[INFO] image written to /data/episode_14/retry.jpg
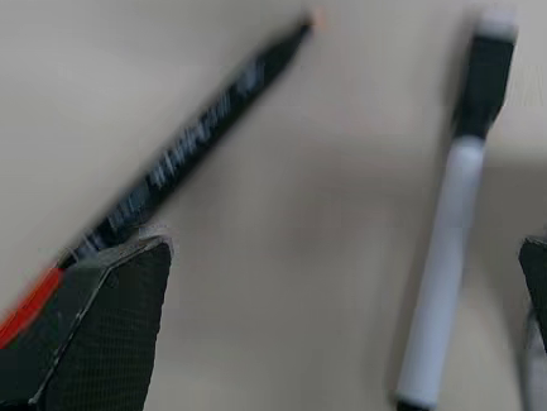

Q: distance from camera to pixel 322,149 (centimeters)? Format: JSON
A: {"answer_cm": 13.7}
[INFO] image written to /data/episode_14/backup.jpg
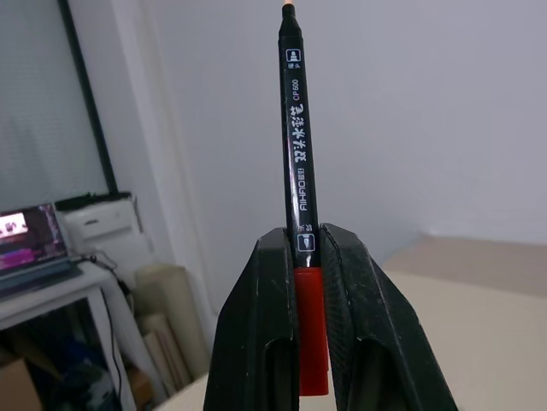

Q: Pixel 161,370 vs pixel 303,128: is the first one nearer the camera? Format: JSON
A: {"answer": false}
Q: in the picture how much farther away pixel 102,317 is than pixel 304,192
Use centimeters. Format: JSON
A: {"answer_cm": 84.5}
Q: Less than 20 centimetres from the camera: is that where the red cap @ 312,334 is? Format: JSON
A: {"answer": true}
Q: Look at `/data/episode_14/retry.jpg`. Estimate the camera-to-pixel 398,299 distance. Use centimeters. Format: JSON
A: {"answer_cm": 12.4}
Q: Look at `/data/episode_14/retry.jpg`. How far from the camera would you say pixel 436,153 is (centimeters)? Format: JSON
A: {"answer_cm": 13.3}
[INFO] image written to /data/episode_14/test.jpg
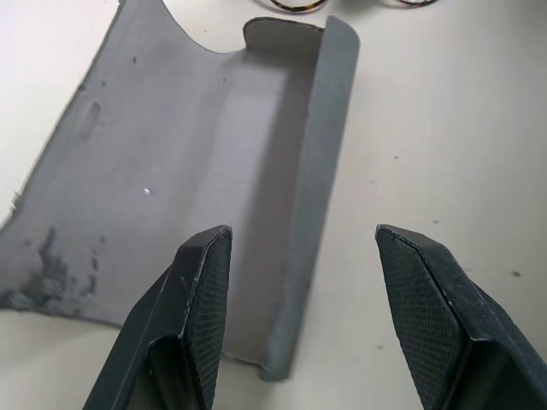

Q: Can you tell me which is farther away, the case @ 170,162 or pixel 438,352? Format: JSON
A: {"answer": "case @ 170,162"}
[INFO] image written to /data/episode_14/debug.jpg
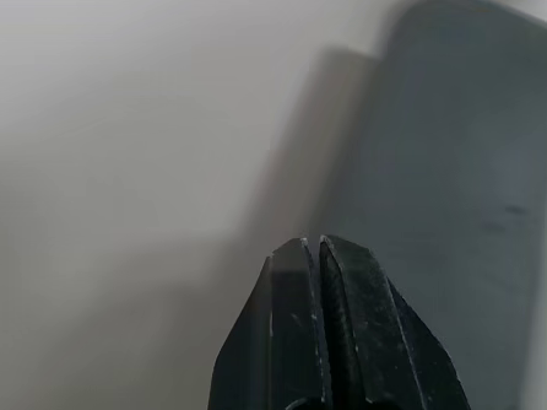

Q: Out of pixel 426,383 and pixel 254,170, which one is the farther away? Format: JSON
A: {"answer": "pixel 254,170"}
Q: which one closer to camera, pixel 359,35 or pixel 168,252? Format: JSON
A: {"answer": "pixel 168,252"}
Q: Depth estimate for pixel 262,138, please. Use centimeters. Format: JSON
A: {"answer_cm": 14.6}
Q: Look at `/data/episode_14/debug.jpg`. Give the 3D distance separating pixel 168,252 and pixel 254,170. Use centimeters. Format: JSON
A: {"answer_cm": 3.5}
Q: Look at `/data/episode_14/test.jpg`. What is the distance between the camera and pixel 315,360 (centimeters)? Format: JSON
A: {"answer_cm": 11.1}
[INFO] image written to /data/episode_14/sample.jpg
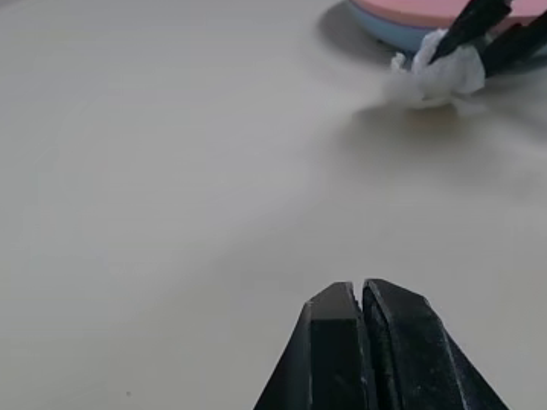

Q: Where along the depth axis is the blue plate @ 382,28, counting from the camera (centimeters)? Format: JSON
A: {"answer_cm": 38.5}
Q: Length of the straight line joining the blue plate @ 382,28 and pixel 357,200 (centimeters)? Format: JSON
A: {"answer_cm": 16.1}
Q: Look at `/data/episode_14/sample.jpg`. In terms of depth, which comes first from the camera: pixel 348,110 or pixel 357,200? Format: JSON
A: {"answer": "pixel 357,200"}
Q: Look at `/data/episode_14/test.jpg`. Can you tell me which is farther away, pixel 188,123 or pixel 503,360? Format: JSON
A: {"answer": "pixel 188,123"}
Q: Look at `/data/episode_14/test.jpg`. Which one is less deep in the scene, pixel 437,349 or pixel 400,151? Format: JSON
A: {"answer": "pixel 437,349"}
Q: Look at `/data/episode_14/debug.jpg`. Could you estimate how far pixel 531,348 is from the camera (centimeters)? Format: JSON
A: {"answer_cm": 11.9}
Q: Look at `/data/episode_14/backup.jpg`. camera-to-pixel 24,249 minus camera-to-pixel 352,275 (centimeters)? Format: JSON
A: {"answer_cm": 95.7}
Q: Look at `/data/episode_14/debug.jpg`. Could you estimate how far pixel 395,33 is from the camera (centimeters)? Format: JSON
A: {"answer_cm": 16.8}
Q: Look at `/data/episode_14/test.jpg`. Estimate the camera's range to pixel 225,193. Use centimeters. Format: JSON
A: {"answer_cm": 15.4}
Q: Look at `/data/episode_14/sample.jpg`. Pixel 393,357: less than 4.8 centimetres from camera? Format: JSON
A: {"answer": false}
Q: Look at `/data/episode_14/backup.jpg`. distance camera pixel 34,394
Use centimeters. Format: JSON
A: {"answer_cm": 88.0}
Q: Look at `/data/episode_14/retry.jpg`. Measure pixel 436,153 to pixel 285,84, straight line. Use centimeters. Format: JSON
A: {"answer_cm": 4.7}
